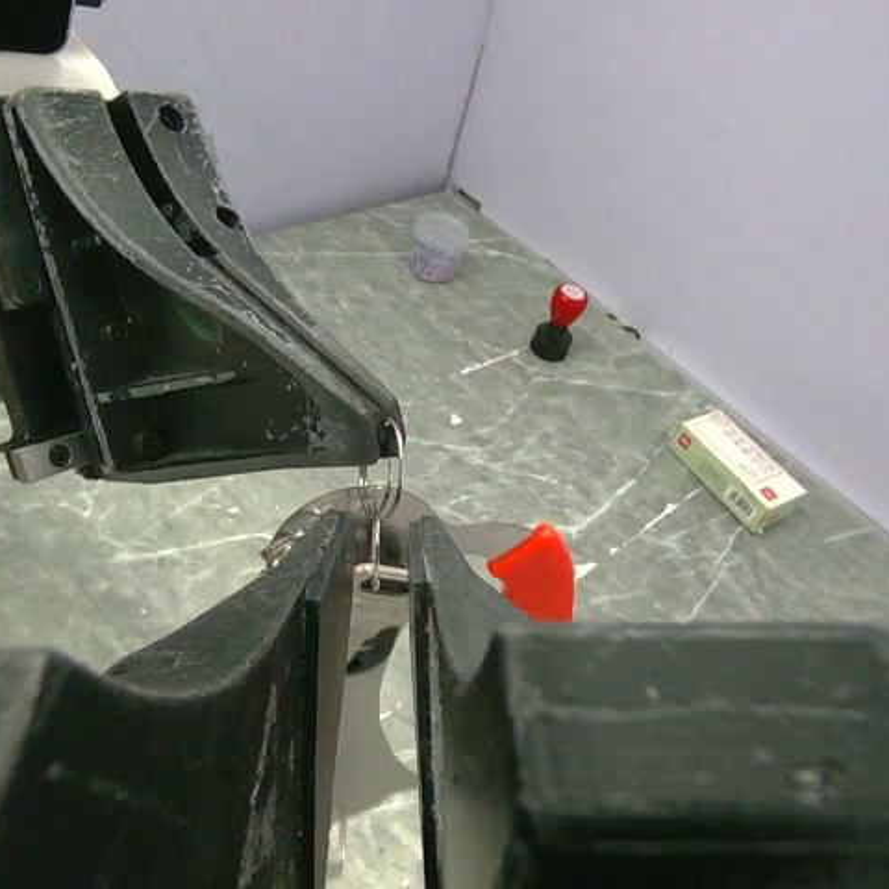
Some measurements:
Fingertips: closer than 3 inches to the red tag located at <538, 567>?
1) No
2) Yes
2)
